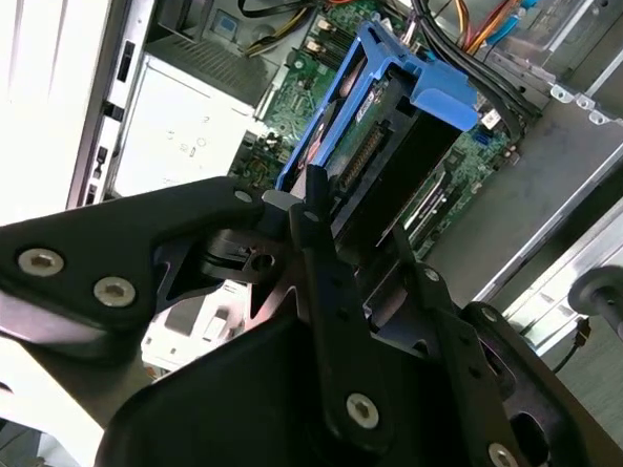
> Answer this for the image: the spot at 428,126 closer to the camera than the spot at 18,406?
No.
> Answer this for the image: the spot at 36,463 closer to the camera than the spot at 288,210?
No.
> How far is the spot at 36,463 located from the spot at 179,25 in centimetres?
The distance is about 276.5 cm.
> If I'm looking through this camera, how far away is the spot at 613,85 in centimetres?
29.4 cm or so.
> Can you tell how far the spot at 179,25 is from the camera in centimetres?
The depth is 26.3 cm.
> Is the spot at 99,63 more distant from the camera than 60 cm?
No.
